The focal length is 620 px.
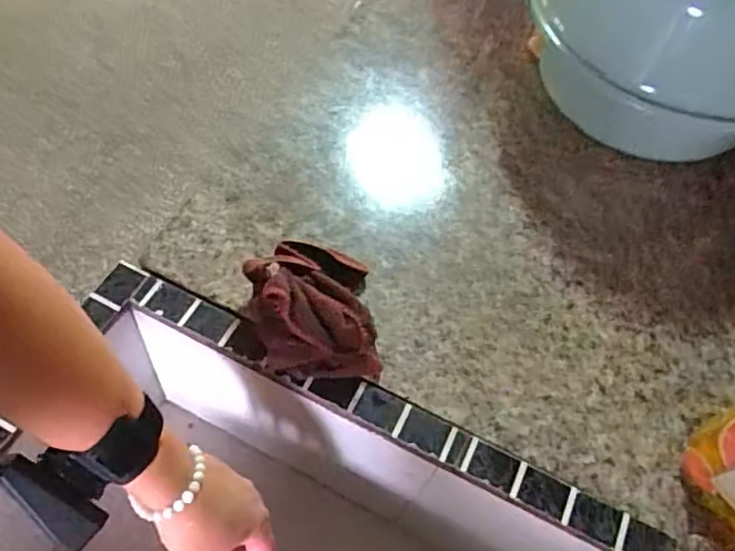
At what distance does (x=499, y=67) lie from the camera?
2.510ft

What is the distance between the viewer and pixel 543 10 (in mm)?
723

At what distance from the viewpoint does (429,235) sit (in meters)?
0.618

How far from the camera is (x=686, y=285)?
60.9 cm

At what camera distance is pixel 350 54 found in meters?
0.757

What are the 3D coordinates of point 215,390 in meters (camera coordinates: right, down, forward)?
(-0.153, 0.116, 0.607)

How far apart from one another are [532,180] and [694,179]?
18.3 cm

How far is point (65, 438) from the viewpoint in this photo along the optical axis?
35.4 centimetres

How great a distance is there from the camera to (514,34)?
0.806 metres

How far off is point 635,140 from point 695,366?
247mm

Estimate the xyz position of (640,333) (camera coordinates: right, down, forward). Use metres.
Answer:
(0.243, 0.053, 0.577)

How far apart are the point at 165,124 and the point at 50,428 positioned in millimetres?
1505

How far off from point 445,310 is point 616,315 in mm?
157

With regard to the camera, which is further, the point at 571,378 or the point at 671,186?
the point at 671,186

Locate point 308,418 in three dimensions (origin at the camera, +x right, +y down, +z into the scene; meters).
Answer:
(-0.051, 0.125, 0.532)

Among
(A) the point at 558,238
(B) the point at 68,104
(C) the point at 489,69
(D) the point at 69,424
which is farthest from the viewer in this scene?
(B) the point at 68,104

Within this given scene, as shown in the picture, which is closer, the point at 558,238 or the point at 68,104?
the point at 558,238

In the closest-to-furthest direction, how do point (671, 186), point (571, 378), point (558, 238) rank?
point (571, 378), point (558, 238), point (671, 186)

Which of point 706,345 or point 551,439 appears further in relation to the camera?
point 706,345

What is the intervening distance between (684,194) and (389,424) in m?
0.414

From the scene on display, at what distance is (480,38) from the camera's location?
80.0 centimetres

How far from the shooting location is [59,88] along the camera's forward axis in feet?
5.788

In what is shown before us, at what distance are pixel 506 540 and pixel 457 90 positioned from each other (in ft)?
1.585
